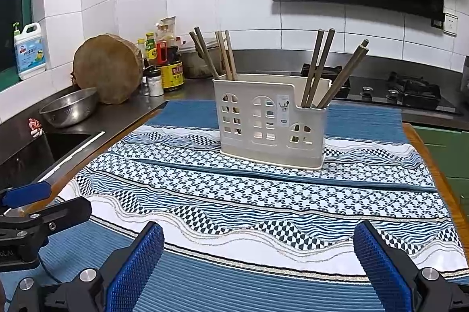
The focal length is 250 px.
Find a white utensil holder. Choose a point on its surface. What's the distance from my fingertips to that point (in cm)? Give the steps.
Where the fingertips would meet: pixel (258, 224), depth ≈ 12.9 cm
White utensil holder: pixel (265, 126), depth ≈ 40.3 cm
Ahead = object depth - fingertip depth = 40.3 - 12.9 = 27.4 cm
Right of the fingertips ≈ 1.4 cm
Down from the fingertips ≈ -8.5 cm
Straight-line distance = √(ahead² + right² + down²) = √(27.4² + 1.4² + (-8.5)²) = 28.7 cm
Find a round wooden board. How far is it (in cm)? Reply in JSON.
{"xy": [108, 62], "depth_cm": 81.7}
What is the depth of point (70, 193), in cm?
36.8
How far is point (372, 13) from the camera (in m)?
1.006
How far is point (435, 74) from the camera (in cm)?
103.9
